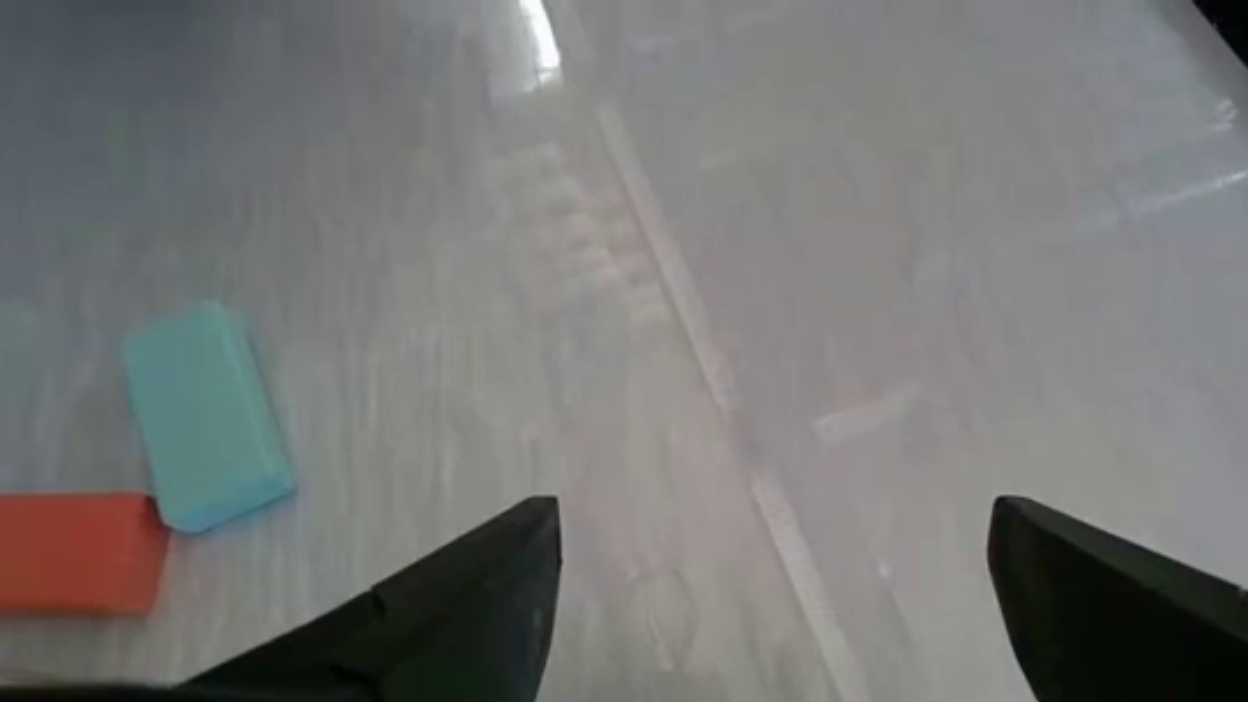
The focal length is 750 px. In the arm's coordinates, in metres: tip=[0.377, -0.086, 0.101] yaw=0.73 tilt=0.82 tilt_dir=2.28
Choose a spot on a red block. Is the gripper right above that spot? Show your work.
Red block: at (61, 551)
Spot straight below the gripper: (725, 649)
Error right in the image ~ -0.172 m
Error up in the image ~ 0.019 m
Image right, in the arm's axes = (cos(yaw), sin(yaw)) = (cos(0.73), sin(0.73)) = (0.745, 0.667)
Image up, in the arm's axes = (-sin(yaw), cos(yaw)) = (-0.667, 0.745)
Move = error right * image right + error up * image up = -0.172 * (0.745, 0.667) + 0.019 * (-0.667, 0.745) = (-0.141, -0.101) m
New position = tip + move = (0.377, -0.086) + (-0.141, -0.101) = (0.236, -0.187) m
Distance to move = sqrt((-0.141)**2 + (-0.101)**2) = 0.173 m
Lined up (within 0.02 m)? 0.173 >= 0.02, so no
